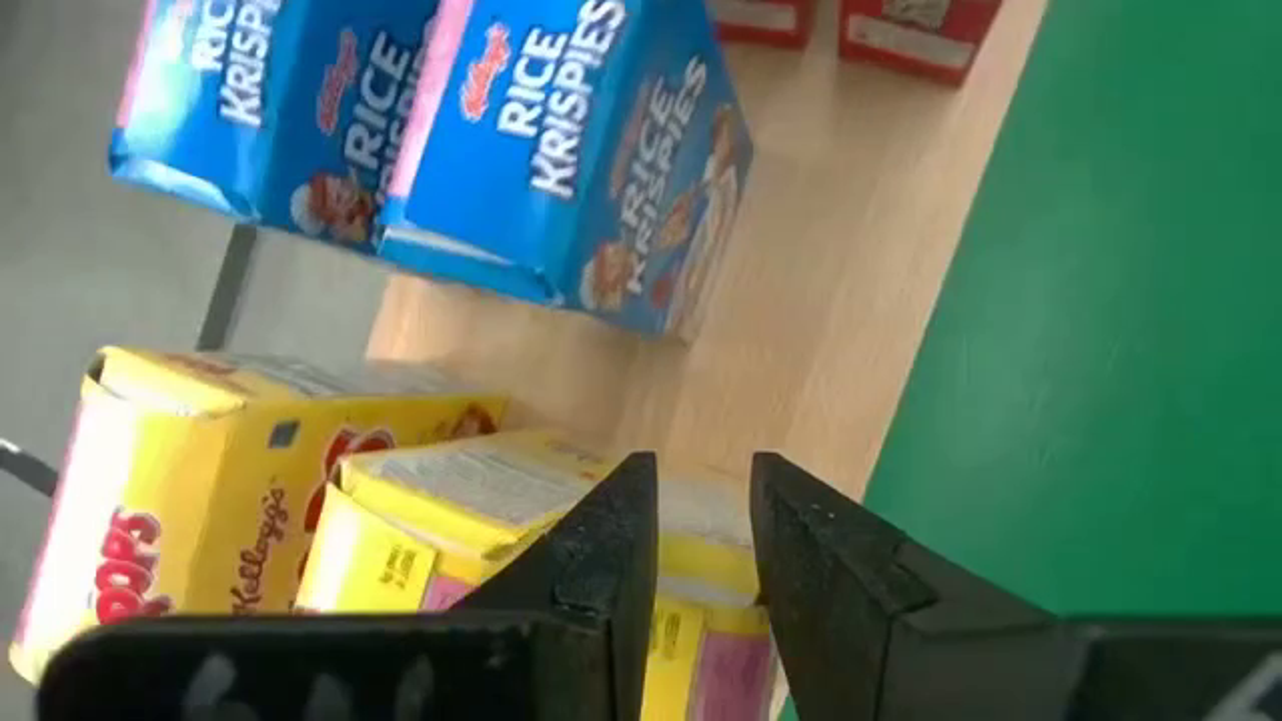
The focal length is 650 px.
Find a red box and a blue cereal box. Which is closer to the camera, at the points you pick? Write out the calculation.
Red box: pixel (918, 37), depth: about 18.7 cm
Blue cereal box: pixel (575, 149), depth: about 10.9 cm
Depths: 10.9 < 18.7
Answer: blue cereal box
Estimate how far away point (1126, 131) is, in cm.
20.7
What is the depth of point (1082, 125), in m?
0.21
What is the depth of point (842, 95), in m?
0.22
